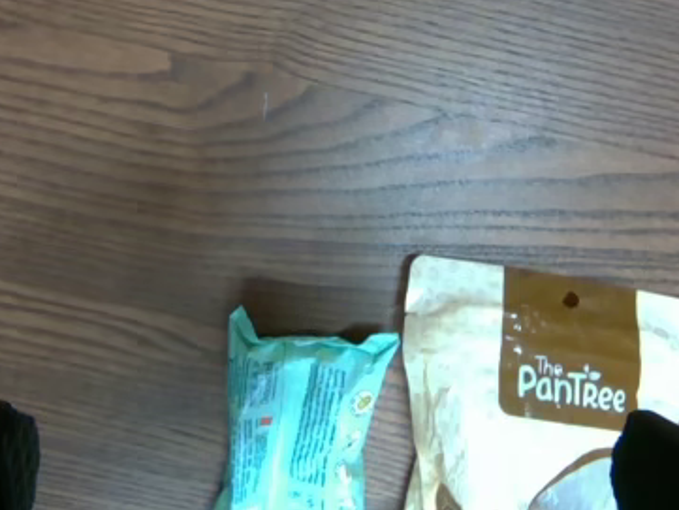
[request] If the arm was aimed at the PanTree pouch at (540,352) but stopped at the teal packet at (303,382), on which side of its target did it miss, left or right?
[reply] Left.
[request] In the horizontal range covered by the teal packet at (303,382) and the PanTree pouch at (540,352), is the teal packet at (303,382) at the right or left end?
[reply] Left.
